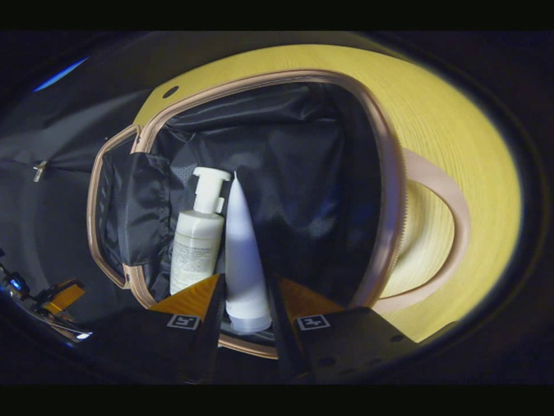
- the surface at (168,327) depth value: 4.9 cm
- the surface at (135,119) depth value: 29.4 cm
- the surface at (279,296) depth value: 10.5 cm
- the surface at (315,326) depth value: 6.2 cm
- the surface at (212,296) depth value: 9.7 cm
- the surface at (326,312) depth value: 8.1 cm
